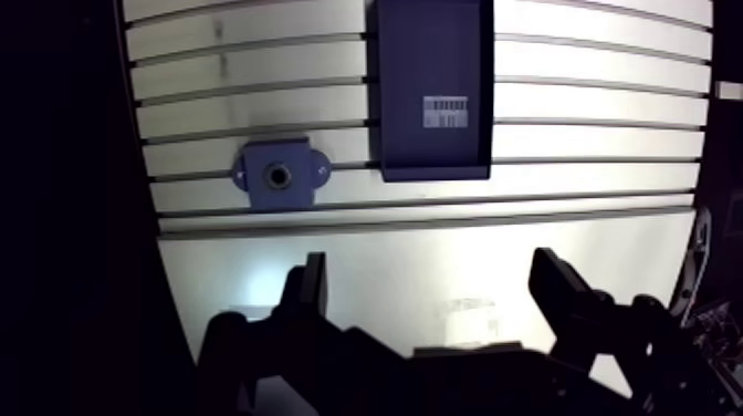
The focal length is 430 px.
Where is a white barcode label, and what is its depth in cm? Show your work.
Position in the image: (445, 108)
Endpoints: (446, 96), (446, 127)
Span in the image = 127 − 96 = 31 px
True span ≈ 3.6 cm
Distance from the camera = focal length × true span / span in the image = 430 × 3.6 / 31 = 49.9 cm
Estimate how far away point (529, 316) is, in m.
0.567
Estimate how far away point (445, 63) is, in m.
0.445
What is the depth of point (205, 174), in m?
0.505
